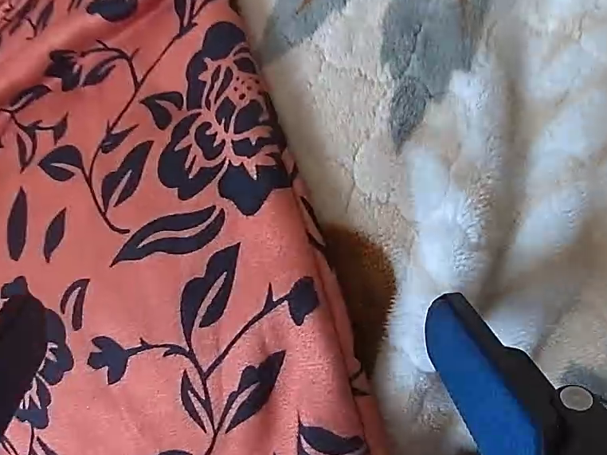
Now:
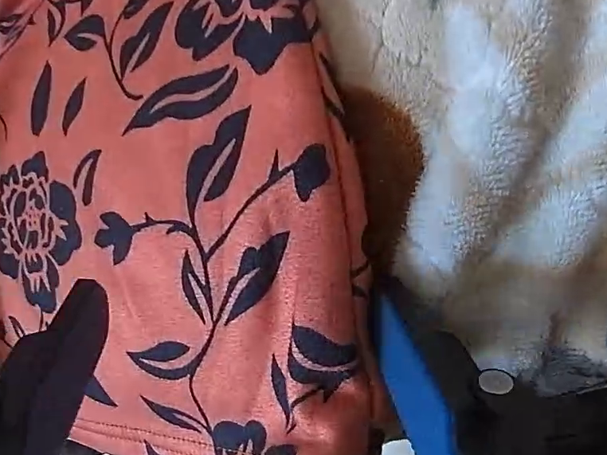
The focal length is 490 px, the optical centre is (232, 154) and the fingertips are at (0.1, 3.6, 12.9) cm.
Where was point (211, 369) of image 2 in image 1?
out of view
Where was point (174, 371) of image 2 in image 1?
out of view
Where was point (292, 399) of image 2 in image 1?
out of view
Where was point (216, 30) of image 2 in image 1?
[200, 172]
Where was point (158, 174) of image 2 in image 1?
[150, 303]
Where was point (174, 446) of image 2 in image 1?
out of view
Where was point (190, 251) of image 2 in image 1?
[189, 371]
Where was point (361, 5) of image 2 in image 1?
[333, 152]
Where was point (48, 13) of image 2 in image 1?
[18, 137]
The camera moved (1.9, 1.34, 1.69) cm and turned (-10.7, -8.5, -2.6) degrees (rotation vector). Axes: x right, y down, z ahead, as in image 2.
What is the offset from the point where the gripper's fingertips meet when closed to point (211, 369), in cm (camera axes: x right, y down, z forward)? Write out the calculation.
Match in image 1: out of view, so can't triangulate
Estimated depth ≈ 14.0 cm
Right of the camera ≈ -0.6 cm
Down from the camera ≈ 6.6 cm
Offset = (right, down, depth) − fingertips = (-0.6, 6.6, 14.0) − (0.1, 3.6, 12.9) = (-0.7, 3.0, 1.1) cm
Between the fingers? no
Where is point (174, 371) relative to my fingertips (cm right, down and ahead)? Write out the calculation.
Match in image 1: out of view, so can't triangulate
Estimated depth ≈ 15.1 cm
Right of the camera ≈ -1.9 cm
Down from the camera ≈ 7.2 cm
Offset = (right, down, depth) − fingertips = (-1.9, 7.2, 15.1) − (0.1, 3.6, 12.9) = (-2.0, 3.6, 2.2) cm
Between the fingers? no
